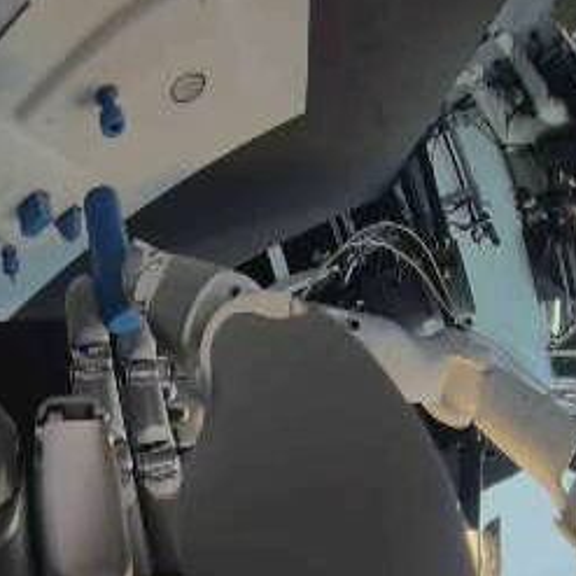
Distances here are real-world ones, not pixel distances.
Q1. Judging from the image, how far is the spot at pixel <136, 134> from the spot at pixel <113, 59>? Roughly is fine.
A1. Approximately 6 centimeters.

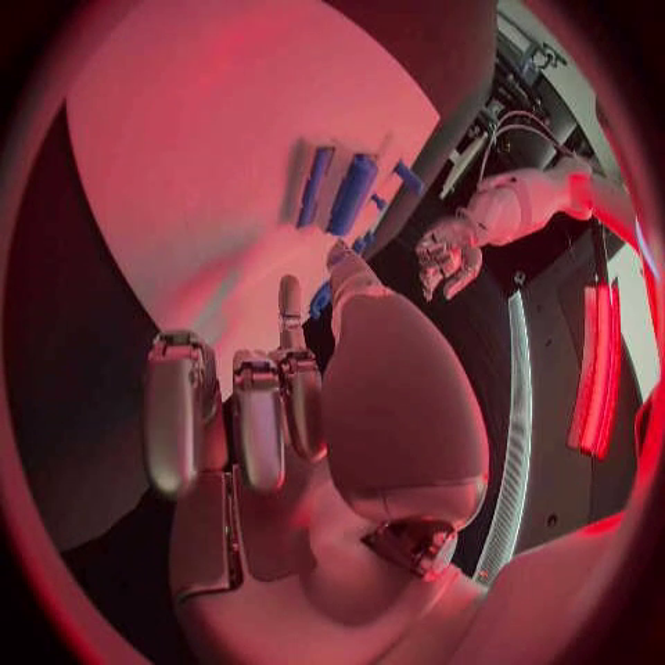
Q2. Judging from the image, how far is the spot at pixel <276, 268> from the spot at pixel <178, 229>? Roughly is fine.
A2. Approximately 11 centimeters.

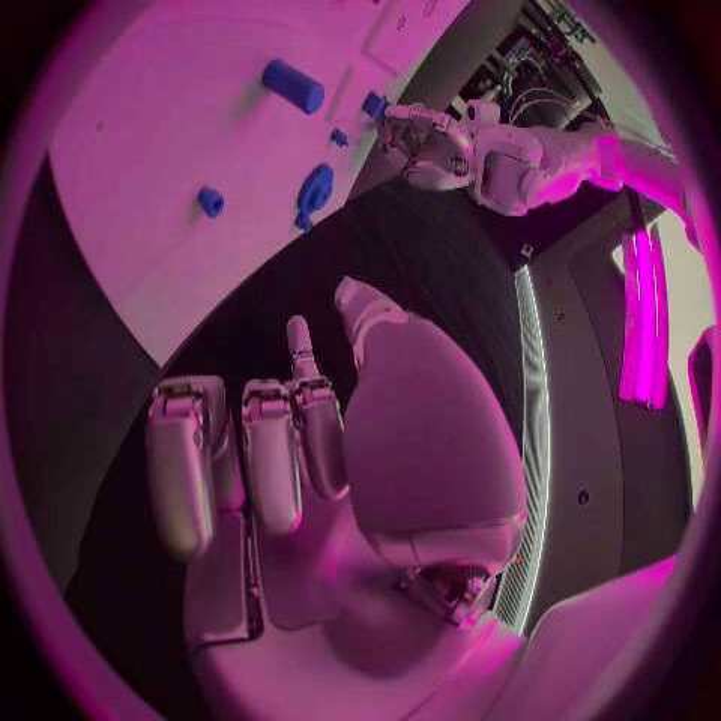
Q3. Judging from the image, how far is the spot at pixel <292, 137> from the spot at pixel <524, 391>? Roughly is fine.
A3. Approximately 245 centimeters.

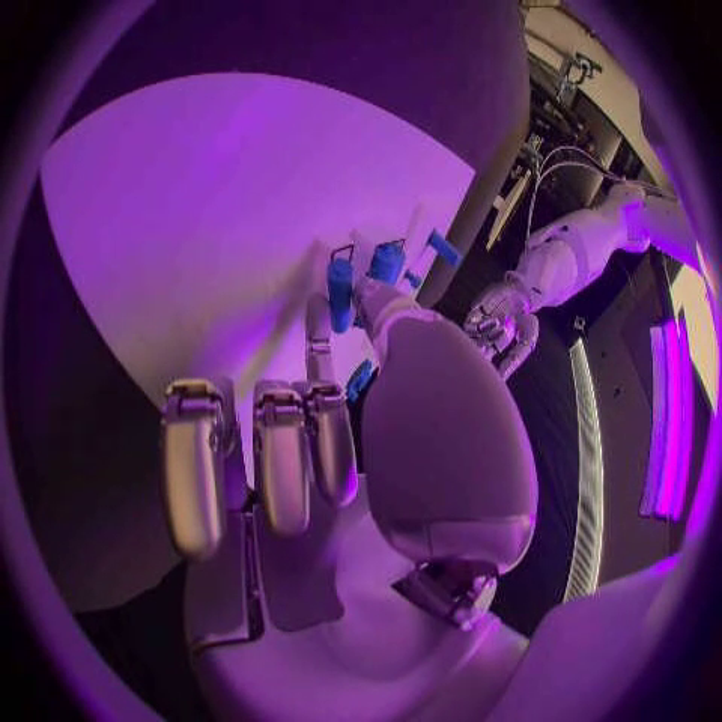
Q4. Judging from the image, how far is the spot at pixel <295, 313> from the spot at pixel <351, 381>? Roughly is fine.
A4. Approximately 22 centimeters.

